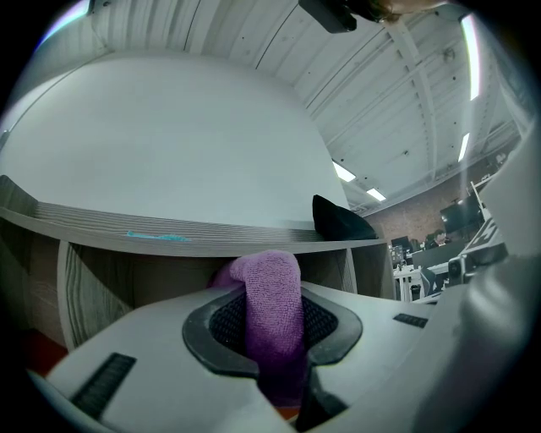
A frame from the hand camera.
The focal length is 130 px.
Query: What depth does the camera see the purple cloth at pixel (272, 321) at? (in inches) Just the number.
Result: 2.5
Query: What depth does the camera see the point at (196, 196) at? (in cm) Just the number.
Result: 22.6
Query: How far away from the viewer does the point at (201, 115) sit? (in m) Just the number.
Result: 0.301
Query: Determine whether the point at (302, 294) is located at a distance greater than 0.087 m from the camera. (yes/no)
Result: no
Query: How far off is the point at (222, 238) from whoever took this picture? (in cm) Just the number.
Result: 21.4
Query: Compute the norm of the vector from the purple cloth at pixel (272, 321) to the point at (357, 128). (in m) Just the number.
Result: 2.445
